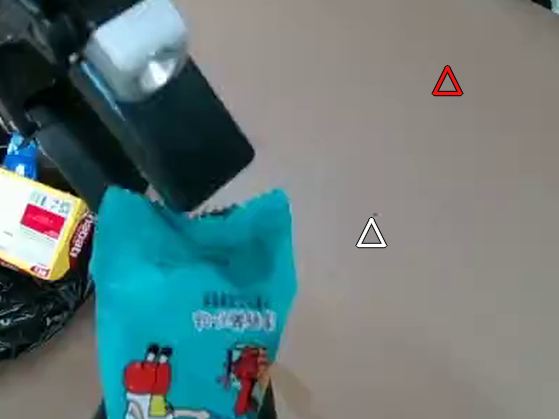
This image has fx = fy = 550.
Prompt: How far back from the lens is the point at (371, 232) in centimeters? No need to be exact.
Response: about 58 centimetres

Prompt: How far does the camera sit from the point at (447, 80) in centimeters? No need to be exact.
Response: about 62 centimetres

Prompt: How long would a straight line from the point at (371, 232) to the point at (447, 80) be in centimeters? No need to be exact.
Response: about 19 centimetres

